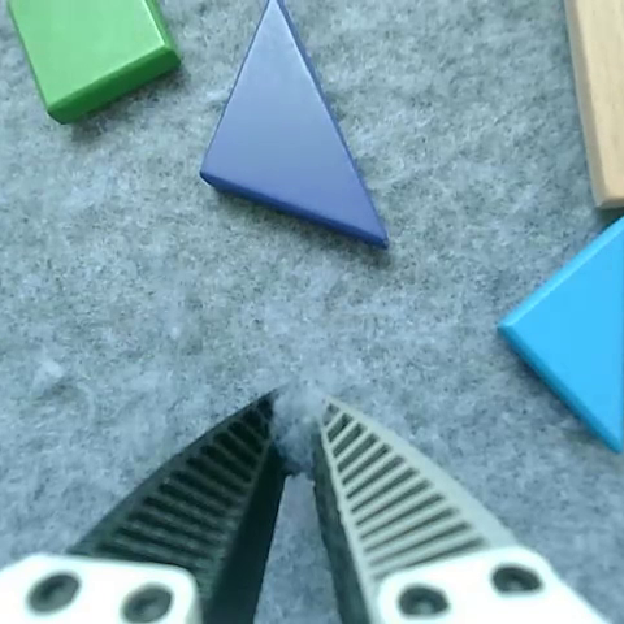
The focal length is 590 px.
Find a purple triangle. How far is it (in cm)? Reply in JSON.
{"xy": [289, 135], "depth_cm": 13.1}
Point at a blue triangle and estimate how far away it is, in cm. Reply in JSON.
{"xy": [583, 332], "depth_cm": 11.7}
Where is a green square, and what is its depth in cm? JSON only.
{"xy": [94, 46], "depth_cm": 14.2}
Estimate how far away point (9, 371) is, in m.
0.15
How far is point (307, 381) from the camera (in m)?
0.13
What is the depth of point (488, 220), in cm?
13.1
